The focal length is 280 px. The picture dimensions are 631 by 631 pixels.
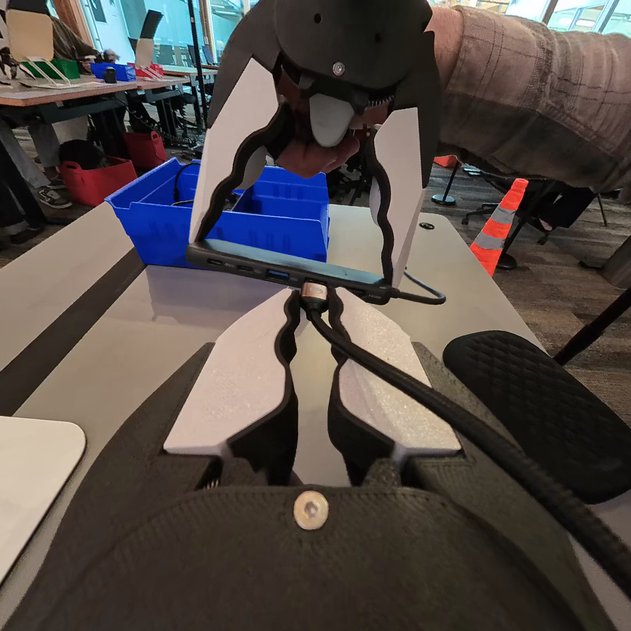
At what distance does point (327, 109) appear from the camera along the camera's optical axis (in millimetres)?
167

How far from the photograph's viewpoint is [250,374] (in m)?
0.08

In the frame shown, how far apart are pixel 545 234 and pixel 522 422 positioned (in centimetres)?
281.0

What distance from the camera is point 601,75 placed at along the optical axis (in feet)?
0.72

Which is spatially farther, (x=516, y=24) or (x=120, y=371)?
(x=120, y=371)

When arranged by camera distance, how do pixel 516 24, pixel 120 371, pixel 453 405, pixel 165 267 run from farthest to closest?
pixel 165 267, pixel 120 371, pixel 516 24, pixel 453 405

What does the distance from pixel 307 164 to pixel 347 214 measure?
0.46 meters

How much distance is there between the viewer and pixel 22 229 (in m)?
1.74

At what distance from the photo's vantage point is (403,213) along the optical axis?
0.527 feet

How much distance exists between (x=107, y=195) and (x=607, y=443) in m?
2.86

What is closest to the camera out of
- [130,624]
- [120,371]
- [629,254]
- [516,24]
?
[130,624]

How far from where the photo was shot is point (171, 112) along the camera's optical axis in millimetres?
3418

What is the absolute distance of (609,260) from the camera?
79.15 inches

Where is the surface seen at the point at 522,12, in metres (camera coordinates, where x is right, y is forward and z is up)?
(3.425, 4.703, 5.038)

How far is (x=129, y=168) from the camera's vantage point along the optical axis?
2237 millimetres

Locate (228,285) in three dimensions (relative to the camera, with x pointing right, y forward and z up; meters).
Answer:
(-0.129, 0.413, 0.045)

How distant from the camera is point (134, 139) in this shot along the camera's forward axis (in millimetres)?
2732

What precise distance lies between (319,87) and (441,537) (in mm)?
194

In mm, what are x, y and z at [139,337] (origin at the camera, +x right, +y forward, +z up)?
(-207, 327, -26)

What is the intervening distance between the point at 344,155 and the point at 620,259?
2.71 m

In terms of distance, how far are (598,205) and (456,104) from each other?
4499 millimetres

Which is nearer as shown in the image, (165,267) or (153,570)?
(153,570)

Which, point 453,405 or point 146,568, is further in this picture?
point 453,405
